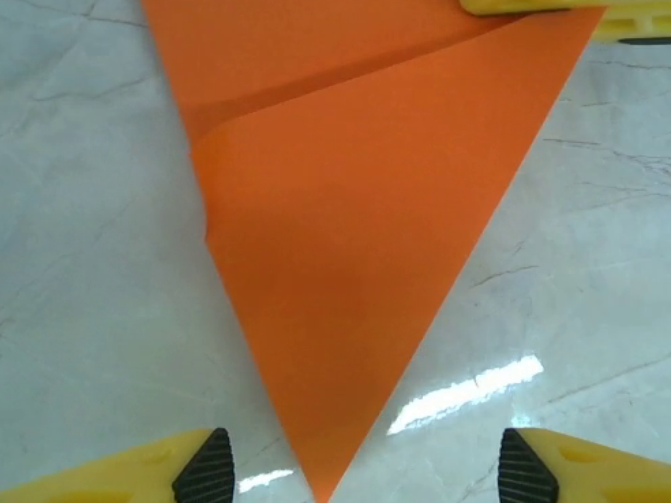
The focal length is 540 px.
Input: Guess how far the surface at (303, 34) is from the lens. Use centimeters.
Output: ~12.1 cm.
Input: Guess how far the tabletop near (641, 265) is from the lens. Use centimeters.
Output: ~14.8 cm.
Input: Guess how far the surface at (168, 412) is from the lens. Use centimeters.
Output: ~12.4 cm.
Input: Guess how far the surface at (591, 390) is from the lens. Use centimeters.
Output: ~14.6 cm.
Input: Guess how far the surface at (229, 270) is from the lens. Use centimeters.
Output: ~12.2 cm.
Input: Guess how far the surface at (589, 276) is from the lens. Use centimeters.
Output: ~14.5 cm.
